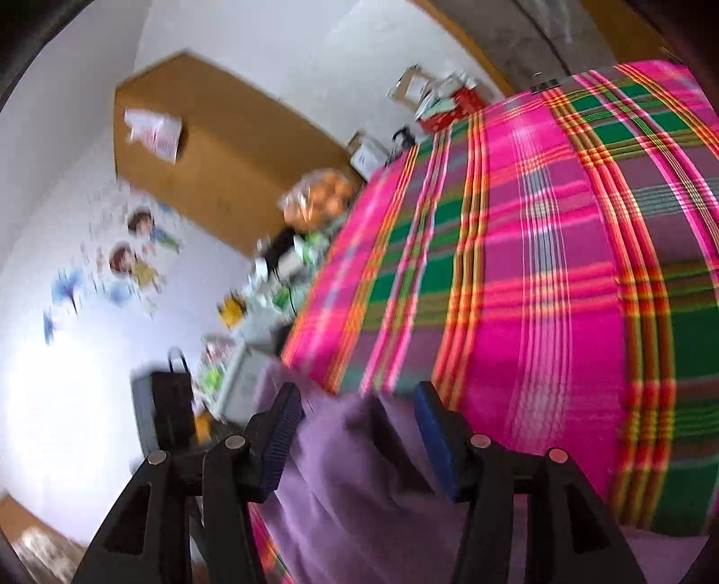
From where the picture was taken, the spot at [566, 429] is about ten centimetres away.
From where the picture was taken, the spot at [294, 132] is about one hundred twenty-four centimetres away.
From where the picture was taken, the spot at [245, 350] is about one hundred twenty-nine centimetres away.
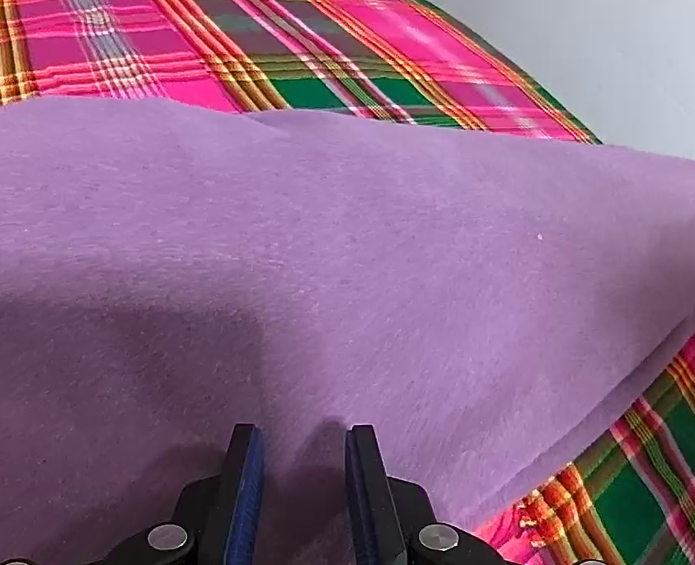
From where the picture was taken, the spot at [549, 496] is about sixteen centimetres away.
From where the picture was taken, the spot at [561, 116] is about forty-two centimetres away.
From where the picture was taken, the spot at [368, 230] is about seventeen centimetres away.
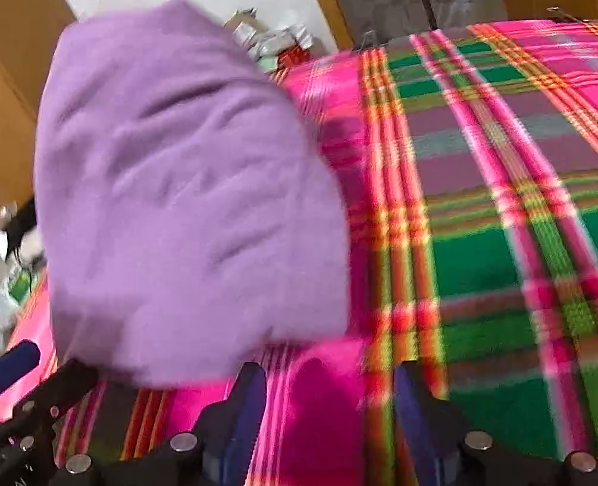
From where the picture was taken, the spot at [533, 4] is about ninety-six centimetres away.
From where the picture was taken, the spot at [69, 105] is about sixteen centimetres away.
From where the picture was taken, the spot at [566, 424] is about eight centimetres away.
